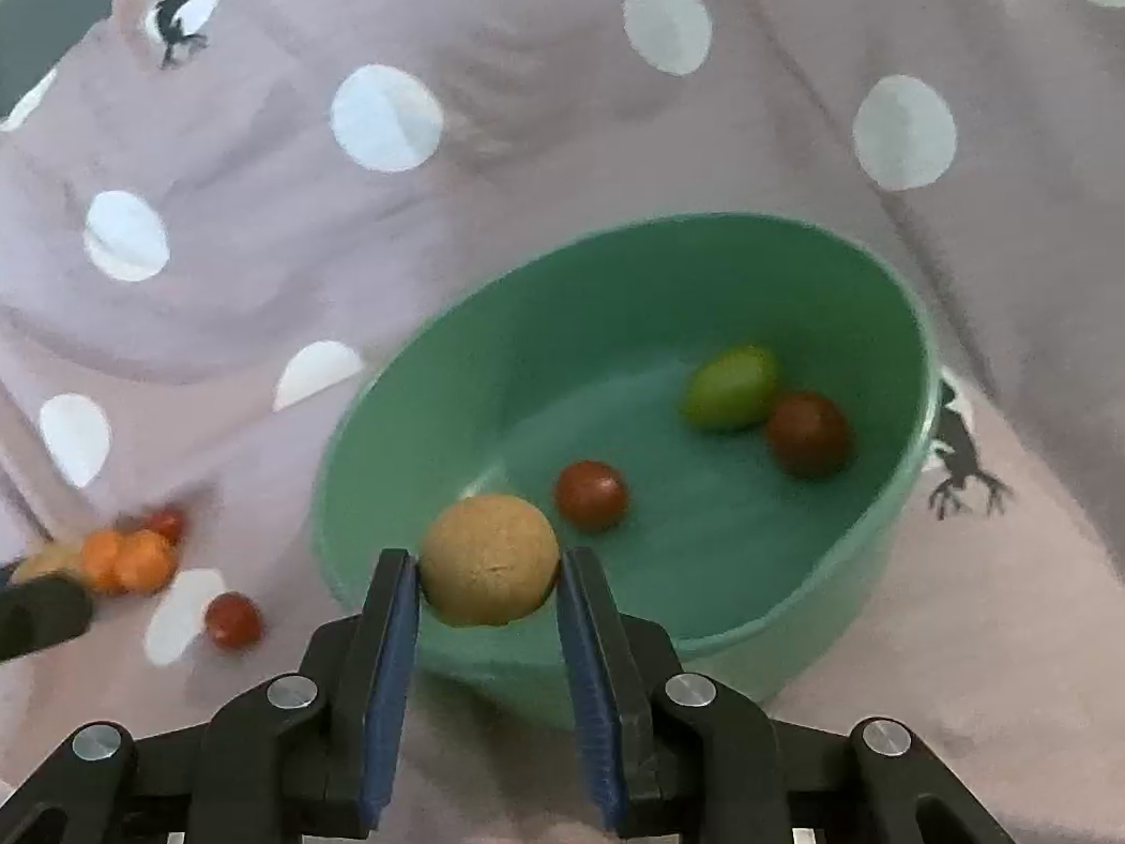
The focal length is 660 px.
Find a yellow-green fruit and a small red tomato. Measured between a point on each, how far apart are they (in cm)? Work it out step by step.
Yellow-green fruit: at (487, 554), depth ≈ 11.3 cm
Small red tomato: at (588, 492), depth ≈ 24.5 cm
Gap across the image ≈ 3.9 cm
Depth gap = 24.5 - 11.3 = 13.2 cm
Straight-line distance = √(gap across the image² + depth gap²) = √(3.9² + 13.2²) = 13.8 cm
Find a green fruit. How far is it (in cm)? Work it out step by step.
Pixel: (731, 394)
Opposite edges: (730, 349), (730, 430)
Apparent span = 430 - 349 = 81 px
True span ≈ 3.2 cm
Depth = focal length × true span / apparent span = 660 × 3.2 / 81 = 26.1 cm
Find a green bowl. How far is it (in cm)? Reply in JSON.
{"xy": [571, 356], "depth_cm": 30.0}
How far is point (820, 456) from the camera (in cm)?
21.4
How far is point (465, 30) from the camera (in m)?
0.364
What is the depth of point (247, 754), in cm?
6.4
